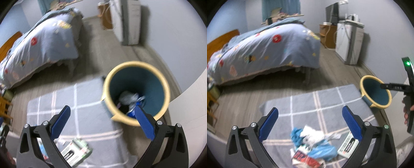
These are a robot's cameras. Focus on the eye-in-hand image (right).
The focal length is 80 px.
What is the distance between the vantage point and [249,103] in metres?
0.619

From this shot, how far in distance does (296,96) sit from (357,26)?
1.030 metres

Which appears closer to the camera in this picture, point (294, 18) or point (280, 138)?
point (280, 138)

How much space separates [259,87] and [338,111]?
0.839 meters

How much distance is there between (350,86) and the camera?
1.394 feet

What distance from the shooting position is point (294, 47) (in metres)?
0.545

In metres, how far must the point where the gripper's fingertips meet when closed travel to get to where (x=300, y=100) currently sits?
0.258

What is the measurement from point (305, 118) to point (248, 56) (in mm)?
730

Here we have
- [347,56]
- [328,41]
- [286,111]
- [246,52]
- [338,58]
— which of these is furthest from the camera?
[328,41]

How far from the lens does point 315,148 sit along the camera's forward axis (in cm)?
17.6

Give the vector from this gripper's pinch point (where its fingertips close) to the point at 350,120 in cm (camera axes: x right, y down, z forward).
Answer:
(4.9, 0.7, -4.9)

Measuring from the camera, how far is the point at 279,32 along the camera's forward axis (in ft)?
1.660

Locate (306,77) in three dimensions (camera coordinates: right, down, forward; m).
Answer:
(-0.038, -0.079, 0.747)

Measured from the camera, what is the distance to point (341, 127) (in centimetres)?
27.8

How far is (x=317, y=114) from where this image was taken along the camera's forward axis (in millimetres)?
328

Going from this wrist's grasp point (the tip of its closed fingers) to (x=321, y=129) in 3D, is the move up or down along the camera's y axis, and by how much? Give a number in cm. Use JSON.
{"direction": "down", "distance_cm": 14.2}

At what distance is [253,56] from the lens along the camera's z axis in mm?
549

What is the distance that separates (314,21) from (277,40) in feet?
8.899

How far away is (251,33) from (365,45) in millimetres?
1522

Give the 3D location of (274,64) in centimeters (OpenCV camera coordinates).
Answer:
(-31.0, -18.3, 61.9)

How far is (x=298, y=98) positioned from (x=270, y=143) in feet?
0.850

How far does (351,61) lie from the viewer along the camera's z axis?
1.004 metres

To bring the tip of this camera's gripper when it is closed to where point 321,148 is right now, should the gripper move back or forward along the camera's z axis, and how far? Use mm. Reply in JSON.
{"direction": "forward", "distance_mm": 44}

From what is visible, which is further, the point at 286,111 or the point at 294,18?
the point at 294,18

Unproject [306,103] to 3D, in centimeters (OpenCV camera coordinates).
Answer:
(-2.1, 8.7, 36.8)

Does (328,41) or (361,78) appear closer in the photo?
(361,78)

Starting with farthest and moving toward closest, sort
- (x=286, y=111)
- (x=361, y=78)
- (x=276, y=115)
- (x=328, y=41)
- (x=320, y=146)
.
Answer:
(x=328, y=41) > (x=361, y=78) > (x=286, y=111) > (x=320, y=146) > (x=276, y=115)
